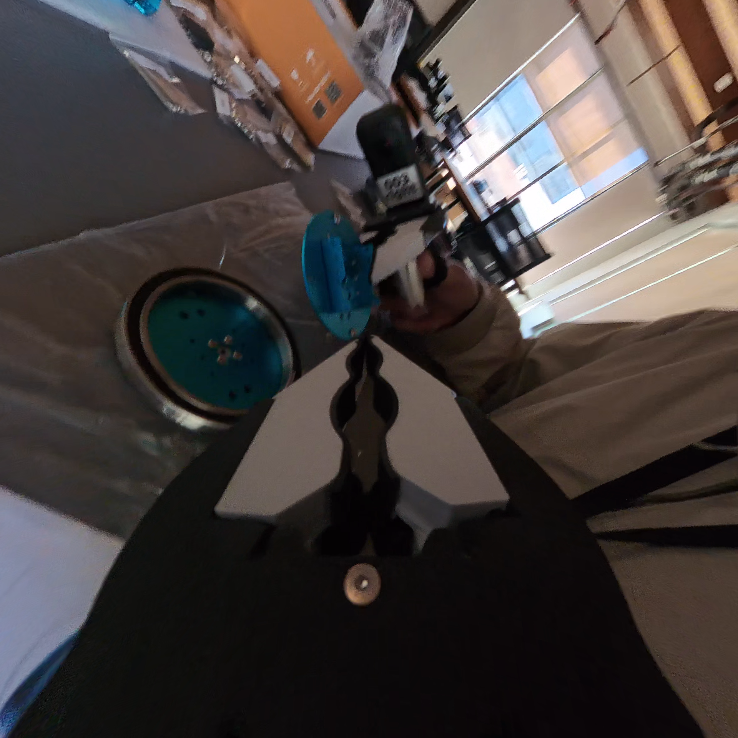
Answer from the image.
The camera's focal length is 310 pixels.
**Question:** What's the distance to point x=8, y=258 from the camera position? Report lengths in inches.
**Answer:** Maybe 4.8 in.

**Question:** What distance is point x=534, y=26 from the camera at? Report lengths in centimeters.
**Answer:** Around 450.8 cm.

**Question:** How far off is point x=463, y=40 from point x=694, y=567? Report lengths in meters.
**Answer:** Straight line: 7.199 m.

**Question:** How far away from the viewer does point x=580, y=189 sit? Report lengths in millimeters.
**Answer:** 4977 mm, roughly.

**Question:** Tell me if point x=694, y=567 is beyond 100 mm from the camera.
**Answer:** yes

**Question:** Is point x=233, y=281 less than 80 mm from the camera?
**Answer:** no

